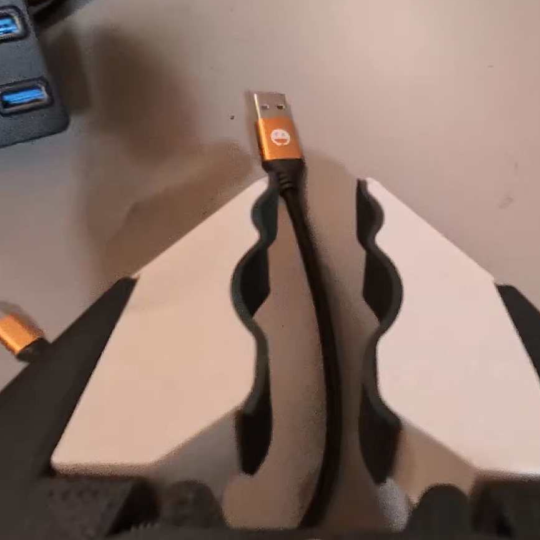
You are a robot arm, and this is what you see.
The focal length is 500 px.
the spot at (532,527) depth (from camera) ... 6 centimeters.
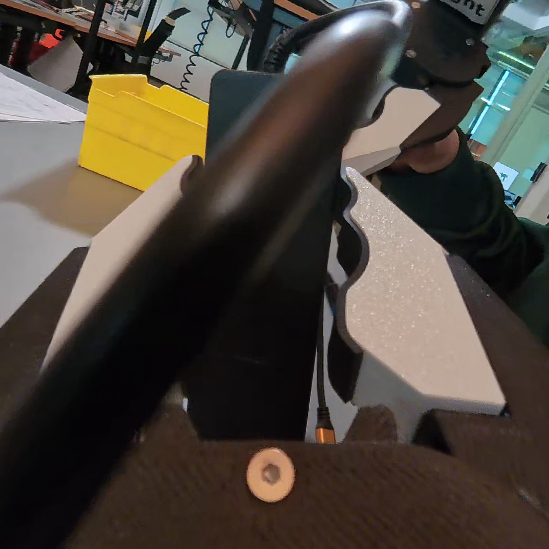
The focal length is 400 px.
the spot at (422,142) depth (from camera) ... 20 centimeters.
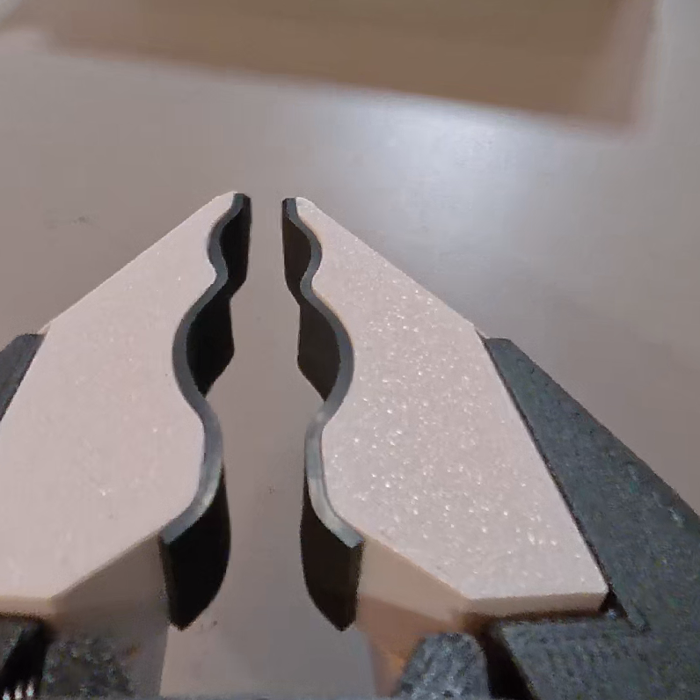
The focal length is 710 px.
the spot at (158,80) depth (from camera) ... 28 centimeters.
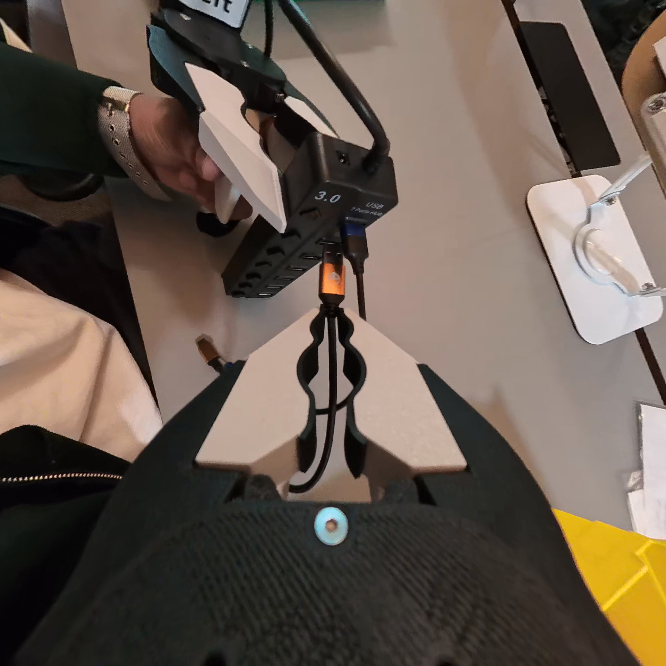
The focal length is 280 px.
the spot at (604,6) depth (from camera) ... 173 centimeters.
